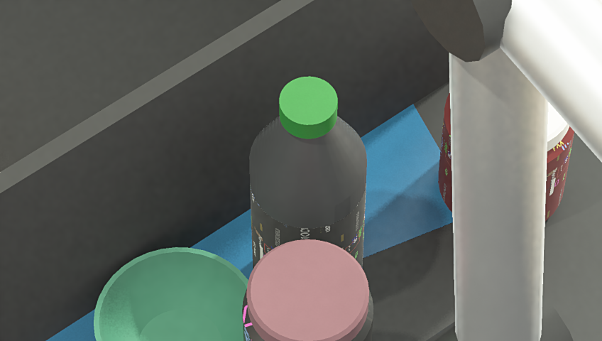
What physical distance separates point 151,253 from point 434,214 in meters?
0.17

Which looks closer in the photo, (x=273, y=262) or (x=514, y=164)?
(x=514, y=164)

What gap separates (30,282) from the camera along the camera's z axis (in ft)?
4.13

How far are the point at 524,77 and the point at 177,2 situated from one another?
50.8cm

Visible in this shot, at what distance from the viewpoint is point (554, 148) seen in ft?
4.25

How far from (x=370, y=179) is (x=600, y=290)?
0.15 metres

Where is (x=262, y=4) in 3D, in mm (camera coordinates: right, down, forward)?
(-24, -104, 1443)

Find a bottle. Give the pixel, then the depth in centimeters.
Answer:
(307,174), 120.2 centimeters

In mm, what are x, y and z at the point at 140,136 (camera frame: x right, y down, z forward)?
(-85, -18, 1222)

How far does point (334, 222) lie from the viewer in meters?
1.23

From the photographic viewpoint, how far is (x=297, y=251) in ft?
3.89

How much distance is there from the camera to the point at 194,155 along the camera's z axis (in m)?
1.27

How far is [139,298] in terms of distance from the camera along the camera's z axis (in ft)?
4.32

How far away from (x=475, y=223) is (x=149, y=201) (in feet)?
0.91

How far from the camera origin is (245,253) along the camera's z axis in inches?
53.12

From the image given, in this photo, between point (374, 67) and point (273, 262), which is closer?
point (273, 262)

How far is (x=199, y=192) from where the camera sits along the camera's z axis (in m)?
1.31
